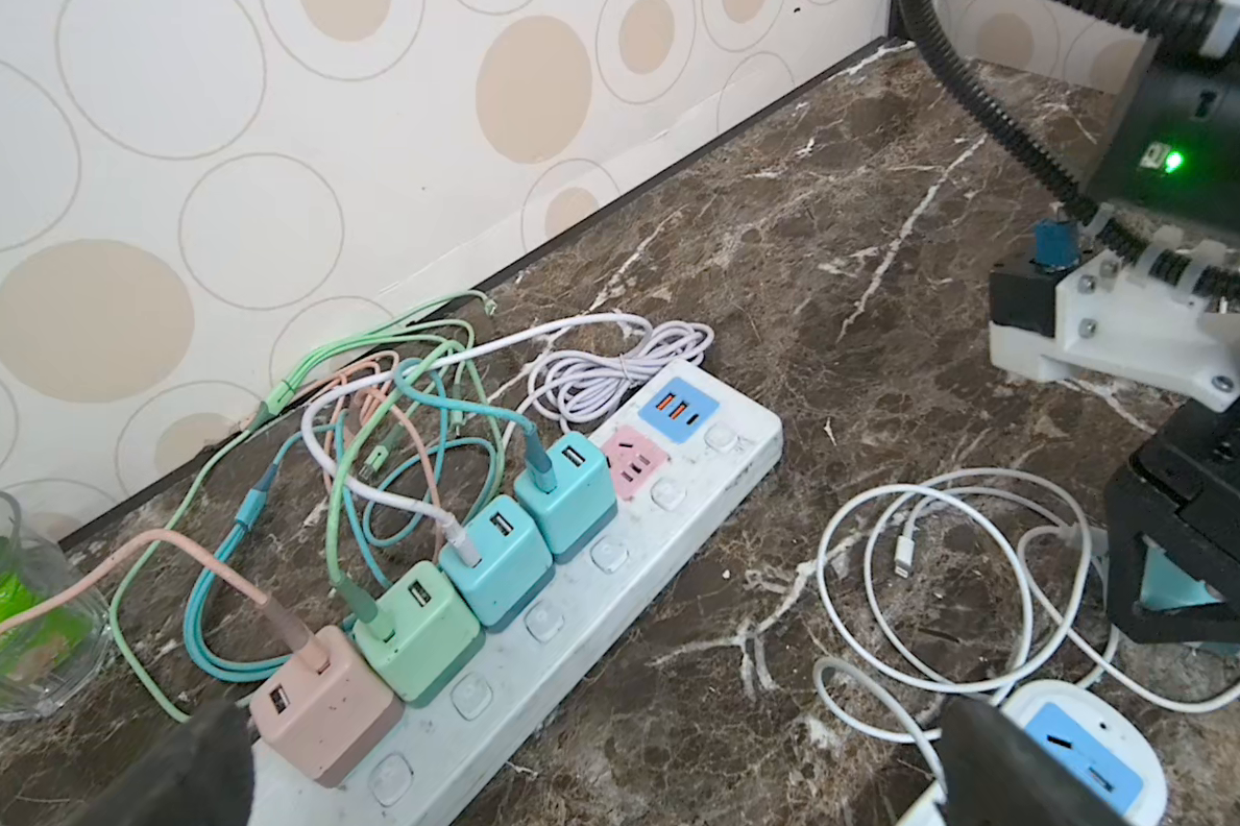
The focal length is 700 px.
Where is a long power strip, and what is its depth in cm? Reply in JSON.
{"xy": [694, 444], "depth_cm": 36.9}
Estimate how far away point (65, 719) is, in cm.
36.3
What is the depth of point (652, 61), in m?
0.599
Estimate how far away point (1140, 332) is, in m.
0.231
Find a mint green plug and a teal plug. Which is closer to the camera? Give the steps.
Mint green plug: at (430, 623), depth ≈ 28.1 cm
Teal plug: at (576, 506), depth ≈ 31.6 cm
Comparison: 28.1 < 31.6
Closer to the camera: mint green plug
